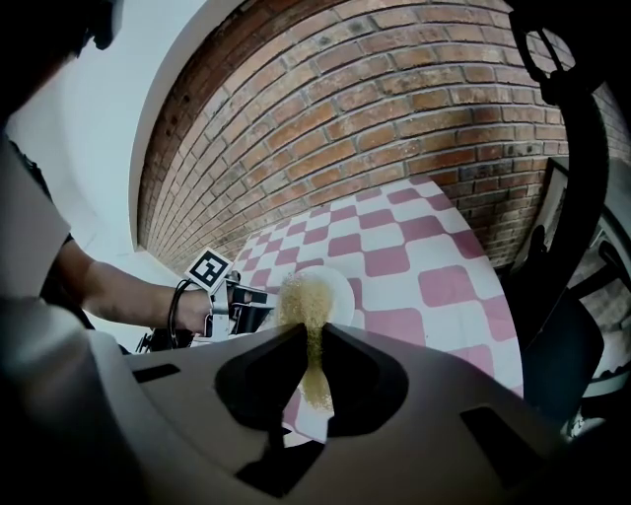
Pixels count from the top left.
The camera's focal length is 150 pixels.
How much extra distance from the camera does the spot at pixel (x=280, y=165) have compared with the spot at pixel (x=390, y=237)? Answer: 0.157 m
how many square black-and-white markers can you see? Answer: just one
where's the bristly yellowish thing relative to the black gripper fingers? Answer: It's between the two black gripper fingers.
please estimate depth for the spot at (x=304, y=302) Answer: 0.107 m
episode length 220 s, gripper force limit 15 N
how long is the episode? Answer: The episode is 220 s long.
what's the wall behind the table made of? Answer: The wall is made of brick.
